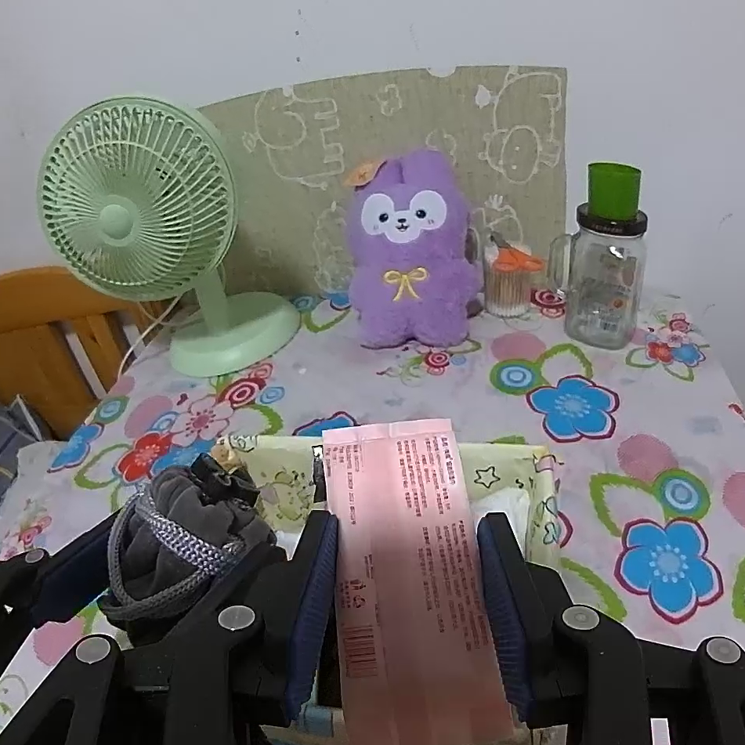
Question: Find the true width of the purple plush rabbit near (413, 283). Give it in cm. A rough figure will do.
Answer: 12 centimetres

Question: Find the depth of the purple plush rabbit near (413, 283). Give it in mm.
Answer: 472 millimetres

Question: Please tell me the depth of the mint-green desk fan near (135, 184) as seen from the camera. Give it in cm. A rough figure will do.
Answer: 33 centimetres

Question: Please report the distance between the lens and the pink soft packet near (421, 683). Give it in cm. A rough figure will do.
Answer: 10 centimetres

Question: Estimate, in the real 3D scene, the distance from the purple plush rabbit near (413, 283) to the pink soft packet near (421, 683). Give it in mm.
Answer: 415 millimetres

